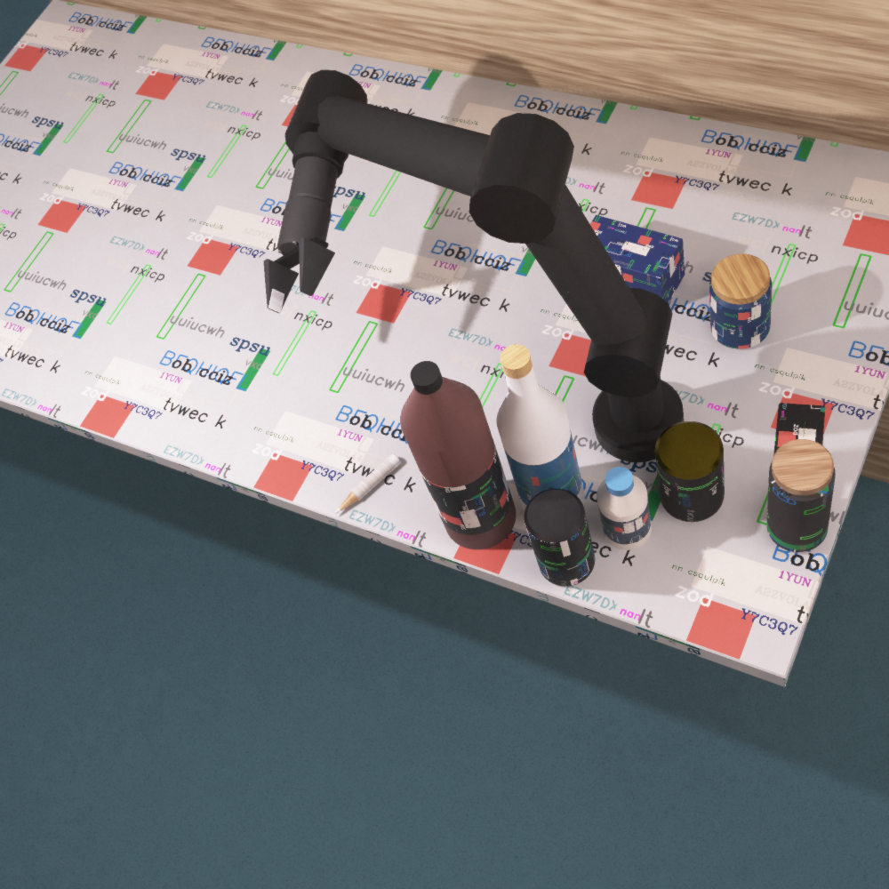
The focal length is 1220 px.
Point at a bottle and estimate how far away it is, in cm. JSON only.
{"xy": [624, 509], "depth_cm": 133.6}
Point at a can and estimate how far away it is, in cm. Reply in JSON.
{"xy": [690, 470], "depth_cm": 132.3}
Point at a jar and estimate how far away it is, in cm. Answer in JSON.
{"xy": [800, 495], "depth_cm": 125.8}
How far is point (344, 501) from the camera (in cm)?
150.7
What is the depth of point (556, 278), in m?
1.227
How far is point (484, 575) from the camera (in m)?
1.447
